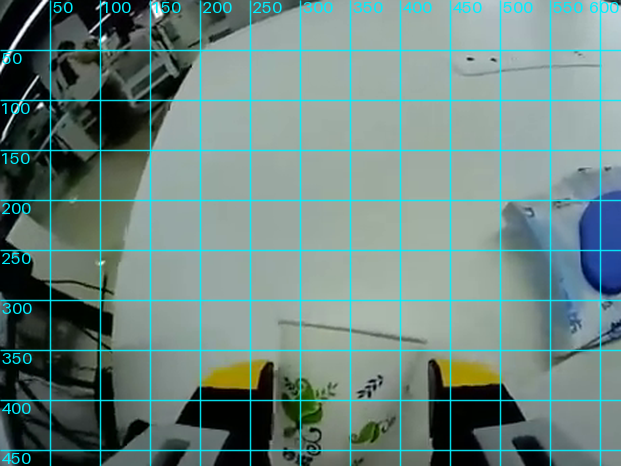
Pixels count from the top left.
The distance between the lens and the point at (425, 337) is 15.0 centimetres.
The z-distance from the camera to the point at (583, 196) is 13.6 centimetres.
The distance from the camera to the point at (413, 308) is 16.2 centimetres.
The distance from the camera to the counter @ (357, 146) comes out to 24.7 centimetres.
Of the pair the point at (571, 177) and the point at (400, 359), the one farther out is the point at (571, 177).
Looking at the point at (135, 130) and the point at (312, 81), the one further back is the point at (135, 130).
